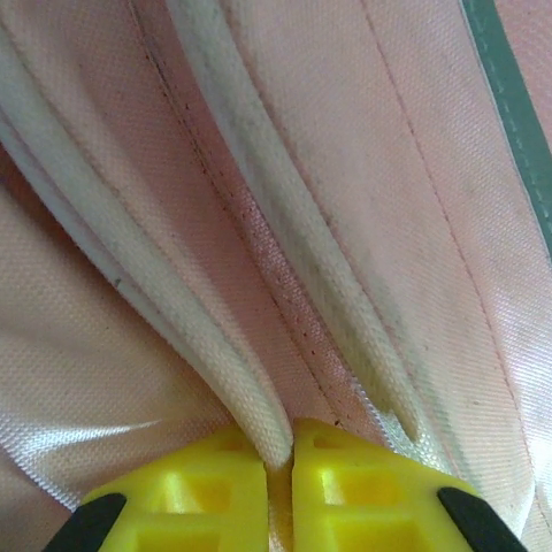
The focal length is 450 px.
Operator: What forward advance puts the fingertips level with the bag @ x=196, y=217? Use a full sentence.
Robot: Only counting the approach direction, the bag @ x=196, y=217 is forward of the fingertip plane by 0.5 cm.
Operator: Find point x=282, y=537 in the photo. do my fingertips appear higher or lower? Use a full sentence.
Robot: The fingertips are higher in the photo.
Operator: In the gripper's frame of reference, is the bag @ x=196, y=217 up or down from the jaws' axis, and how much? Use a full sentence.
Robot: The gripper's vertical error to the bag @ x=196, y=217, expressed in its own frame, is 4.7 cm up.
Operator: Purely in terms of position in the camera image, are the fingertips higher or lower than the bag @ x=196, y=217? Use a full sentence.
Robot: In the camera image, the fingertips appear lower than the bag @ x=196, y=217.
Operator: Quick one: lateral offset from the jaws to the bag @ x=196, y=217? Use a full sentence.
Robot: Measured sideways from the fingers, the position of the bag @ x=196, y=217 is 1.5 cm left.
